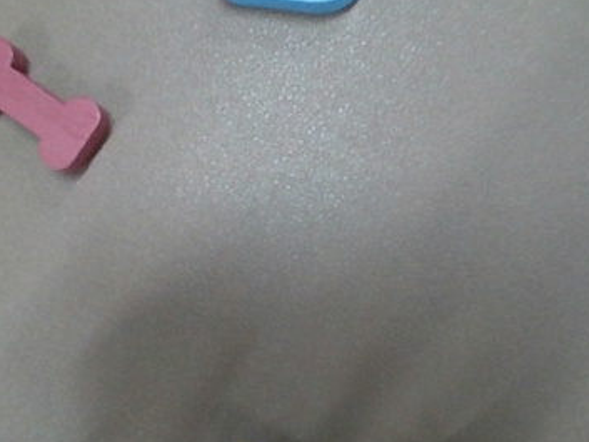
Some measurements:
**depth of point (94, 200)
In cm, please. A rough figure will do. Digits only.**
14

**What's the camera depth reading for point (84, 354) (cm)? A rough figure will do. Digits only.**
14

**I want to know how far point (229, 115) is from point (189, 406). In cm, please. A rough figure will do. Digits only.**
7

